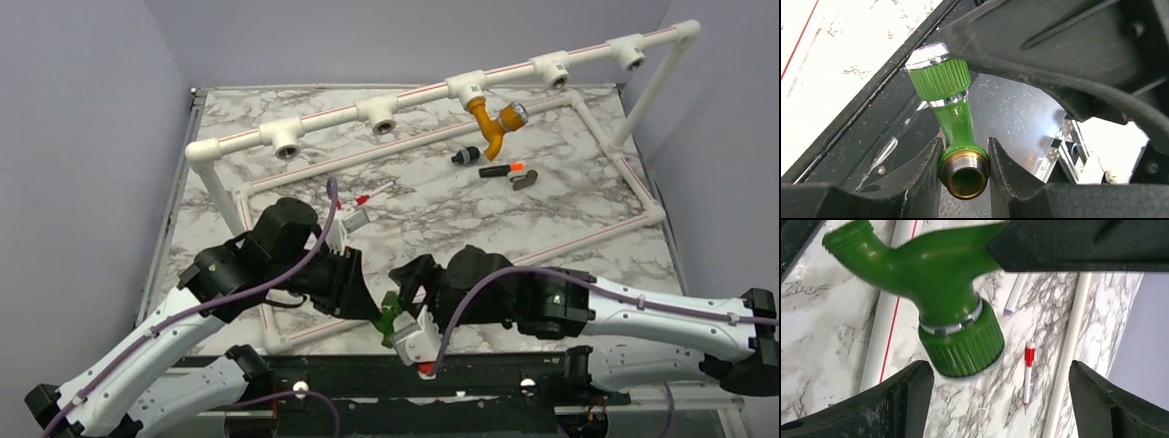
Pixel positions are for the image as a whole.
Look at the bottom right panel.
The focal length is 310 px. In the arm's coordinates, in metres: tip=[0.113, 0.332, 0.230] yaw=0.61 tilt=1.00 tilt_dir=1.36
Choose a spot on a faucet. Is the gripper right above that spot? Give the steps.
Faucet: pixel (927, 283)
Going straight down, the gripper lands at: (835, 313)
Offset right in the image ≈ -0.031 m, after correcting for the viewing angle (in raw pixels, the point is right of the landing spot)
Offset up in the image ≈ 0.044 m
Image right, in the arm's axes = (cos(yaw), sin(yaw)) = (cos(0.61), sin(0.61)) = (0.820, 0.573)
Image up, in the arm's axes = (-sin(yaw), cos(yaw)) = (-0.573, 0.820)
Move = offset right × image right + offset up × image up = -0.031 × (0.820, 0.573) + 0.044 × (-0.573, 0.820) = (-0.051, 0.018) m
Goal = tip + move = (0.113, 0.332) + (-0.051, 0.018) = (0.062, 0.350) m
Distance to move = √((-0.051)² + 0.018²) = 0.054 m
Lined up (within 0.02 m)? 0.054 ≥ 0.02, so no
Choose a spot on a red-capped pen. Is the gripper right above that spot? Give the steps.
Red-capped pen: pixel (1027, 371)
Going straight down, the gripper lands at: (835, 313)
Offset right in the image ≈ 0.286 m
Offset up in the image ≈ -0.149 m
Image right, in the arm's axes = (cos(yaw), sin(yaw)) = (cos(0.61), sin(0.61)) = (0.820, 0.573)
Image up, in the arm's axes = (-sin(yaw), cos(yaw)) = (-0.573, 0.820)
Move = offset right × image right + offset up × image up = 0.286 × (0.820, 0.573) + (-0.149) × (-0.573, 0.820) = (0.320, 0.042) m
Goal = tip + move = (0.113, 0.332) + (0.320, 0.042) = (0.433, 0.374) m
Distance to move = √(0.320² + 0.042²) = 0.323 m
Lined up (within 0.02 m)? 0.323 ≥ 0.02, so no
